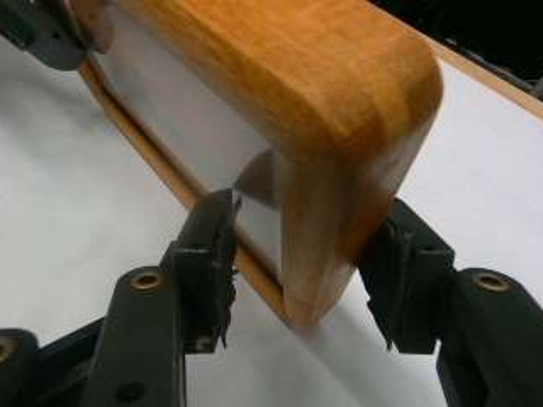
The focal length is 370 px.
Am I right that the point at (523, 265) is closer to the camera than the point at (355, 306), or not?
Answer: No
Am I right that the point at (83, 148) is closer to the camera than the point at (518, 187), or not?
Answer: Yes
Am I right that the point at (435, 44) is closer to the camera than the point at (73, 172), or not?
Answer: No
